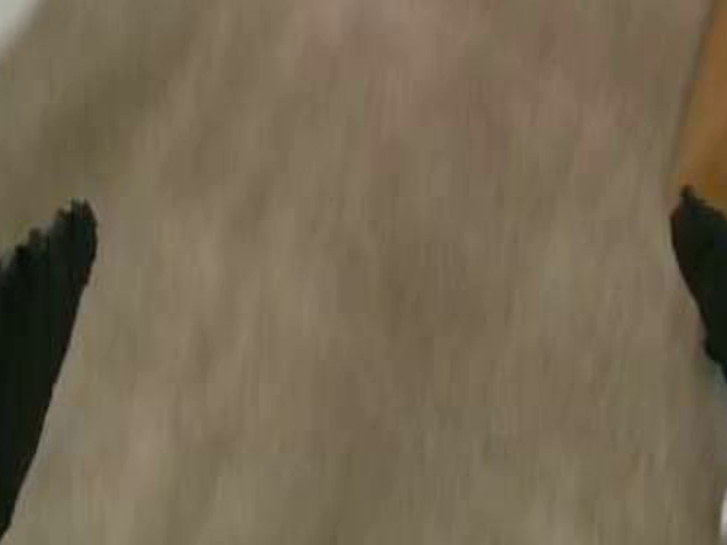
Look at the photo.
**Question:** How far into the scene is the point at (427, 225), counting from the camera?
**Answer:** It's roughly 61.0 centimeters from the lens.

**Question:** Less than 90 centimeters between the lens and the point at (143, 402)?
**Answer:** yes

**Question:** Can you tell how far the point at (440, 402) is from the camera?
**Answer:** Close to 56.2 centimeters.

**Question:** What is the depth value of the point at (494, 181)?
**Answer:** I'd estimate 63.6 centimeters.

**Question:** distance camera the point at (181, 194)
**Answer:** 58.0 centimeters, roughly.

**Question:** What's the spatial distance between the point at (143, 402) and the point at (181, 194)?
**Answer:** Around 13.4 centimeters, point to point.

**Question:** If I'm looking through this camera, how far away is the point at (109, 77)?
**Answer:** Maybe 60.3 centimeters.

